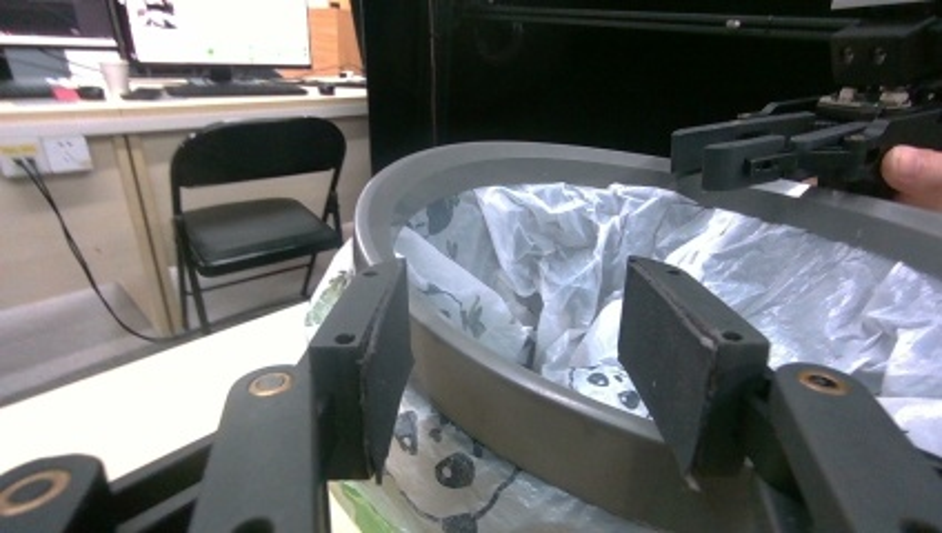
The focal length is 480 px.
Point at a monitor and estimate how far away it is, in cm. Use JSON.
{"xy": [223, 38], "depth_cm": 160.0}
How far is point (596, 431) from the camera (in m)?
0.087
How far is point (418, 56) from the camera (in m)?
1.495
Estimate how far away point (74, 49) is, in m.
1.426
